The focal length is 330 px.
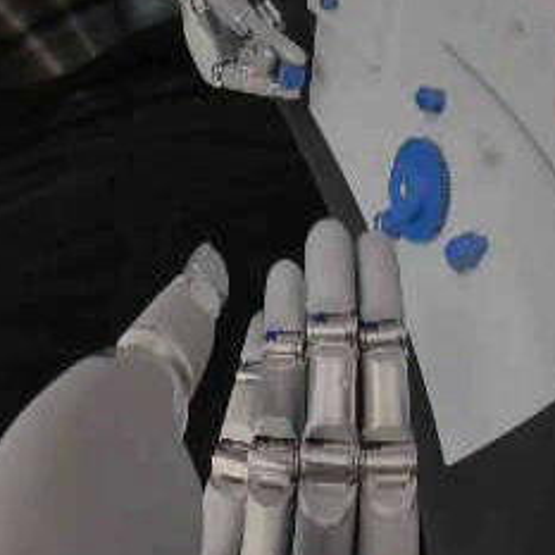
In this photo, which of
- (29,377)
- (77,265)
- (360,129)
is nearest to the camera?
(360,129)

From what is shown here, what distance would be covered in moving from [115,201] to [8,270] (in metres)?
0.395

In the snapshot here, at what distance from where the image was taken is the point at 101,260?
32.32 inches

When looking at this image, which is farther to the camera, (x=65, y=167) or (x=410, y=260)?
(x=65, y=167)

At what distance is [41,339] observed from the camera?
0.666m

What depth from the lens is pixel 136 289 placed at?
0.777 meters

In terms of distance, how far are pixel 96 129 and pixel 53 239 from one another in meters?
0.551

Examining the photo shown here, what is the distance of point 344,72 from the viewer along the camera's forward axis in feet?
1.049

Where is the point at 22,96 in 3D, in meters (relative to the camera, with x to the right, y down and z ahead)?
(-1.058, -0.760, 1.124)

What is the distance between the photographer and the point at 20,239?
854 mm

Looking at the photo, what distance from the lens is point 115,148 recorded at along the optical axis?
113.2 centimetres

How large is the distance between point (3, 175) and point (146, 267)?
916mm

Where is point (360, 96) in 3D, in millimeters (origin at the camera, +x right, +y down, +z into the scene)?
(83, -136, 300)

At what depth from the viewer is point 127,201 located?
0.965 meters

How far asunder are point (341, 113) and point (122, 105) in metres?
1.324

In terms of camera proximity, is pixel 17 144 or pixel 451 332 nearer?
pixel 451 332

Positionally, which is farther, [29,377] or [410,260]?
[29,377]

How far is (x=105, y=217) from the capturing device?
91.8 cm

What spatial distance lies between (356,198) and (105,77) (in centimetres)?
141.9

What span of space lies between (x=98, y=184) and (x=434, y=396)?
1115mm

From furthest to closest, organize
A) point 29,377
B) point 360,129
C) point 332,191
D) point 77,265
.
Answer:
point 77,265 → point 29,377 → point 332,191 → point 360,129

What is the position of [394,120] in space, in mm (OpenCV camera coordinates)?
(97, -103, 258)

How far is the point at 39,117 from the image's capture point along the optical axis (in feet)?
3.993
